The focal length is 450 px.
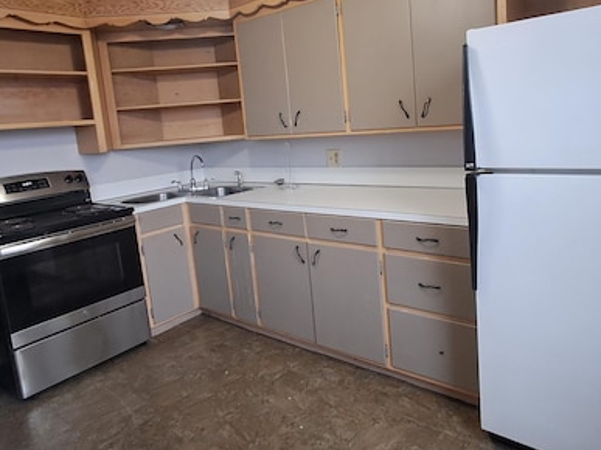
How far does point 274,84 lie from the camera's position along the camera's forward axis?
2.78 m

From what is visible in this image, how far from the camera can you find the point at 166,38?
3014 mm

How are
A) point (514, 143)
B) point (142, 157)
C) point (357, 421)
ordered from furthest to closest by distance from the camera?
point (142, 157), point (357, 421), point (514, 143)

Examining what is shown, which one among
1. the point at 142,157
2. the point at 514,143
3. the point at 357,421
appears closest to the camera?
the point at 514,143

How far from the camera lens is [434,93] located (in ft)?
6.94

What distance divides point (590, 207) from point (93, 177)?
3.03 m

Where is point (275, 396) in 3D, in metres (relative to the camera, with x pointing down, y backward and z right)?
(0.84, -2.36, -0.12)

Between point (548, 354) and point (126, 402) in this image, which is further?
point (126, 402)

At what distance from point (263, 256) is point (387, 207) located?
2.98 feet

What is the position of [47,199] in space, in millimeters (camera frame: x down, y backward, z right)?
(-178, -2974, -1614)

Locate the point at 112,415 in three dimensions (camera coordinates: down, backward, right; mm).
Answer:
(915, -2362, -912)

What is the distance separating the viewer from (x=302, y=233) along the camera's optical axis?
2.51 meters

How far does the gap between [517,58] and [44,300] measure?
2.55 m

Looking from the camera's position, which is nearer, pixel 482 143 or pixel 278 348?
pixel 482 143

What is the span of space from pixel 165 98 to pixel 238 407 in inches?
87.8

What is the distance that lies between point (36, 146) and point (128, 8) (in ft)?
3.51

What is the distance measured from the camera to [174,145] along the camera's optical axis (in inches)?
132

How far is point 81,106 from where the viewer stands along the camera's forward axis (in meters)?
3.12

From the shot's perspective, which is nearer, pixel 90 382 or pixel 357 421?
pixel 357 421

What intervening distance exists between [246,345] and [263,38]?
1.91m

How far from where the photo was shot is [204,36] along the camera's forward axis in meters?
3.06

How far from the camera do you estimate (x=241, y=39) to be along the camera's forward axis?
9.44 feet

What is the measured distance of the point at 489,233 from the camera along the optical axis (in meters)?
1.62
